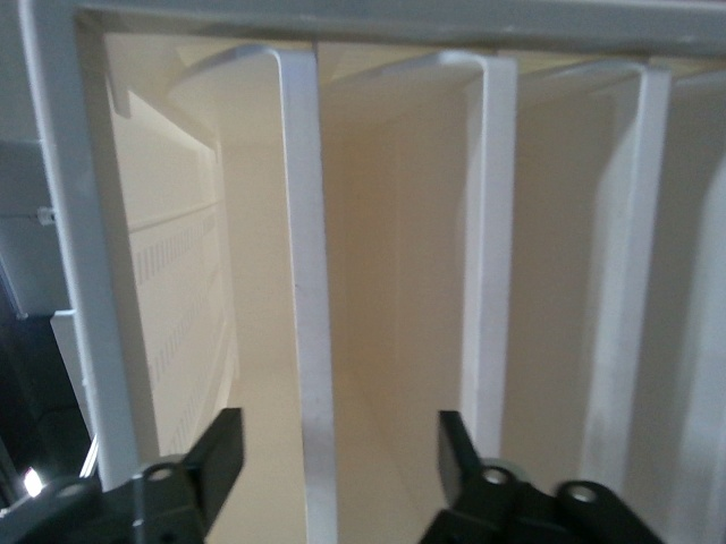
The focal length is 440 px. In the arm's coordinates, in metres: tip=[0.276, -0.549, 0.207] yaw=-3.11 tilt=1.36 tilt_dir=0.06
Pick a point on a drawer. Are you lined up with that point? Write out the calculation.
Drawer: at (306, 285)
Spot straight below the gripper: (489, 424)
Gap right in the picture ≈ 0.014 m (as if seen from straight overhead; perspective puts the point's pixel left of the landing spot)
Gap up in the picture ≈ 0.063 m
Picture right, in the arm's axes = (cos(yaw), sin(yaw)) = (cos(-3.11), sin(-3.11)) = (-1.000, -0.032)
Picture up, in the arm's axes = (-sin(yaw), cos(yaw)) = (0.032, -1.000)
Move = gap right · picture right + gap up · picture up = 0.014 · (-1.000, -0.032) + 0.063 · (0.032, -1.000) = (-0.012, -0.063) m
New position = tip + move = (0.276, -0.549) + (-0.012, -0.063) = (0.264, -0.612) m
Distance to move = √((-0.012)² + (-0.063)²) = 0.064 m
Lined up (within 0.02 m)? 0.064 ≥ 0.02, so no
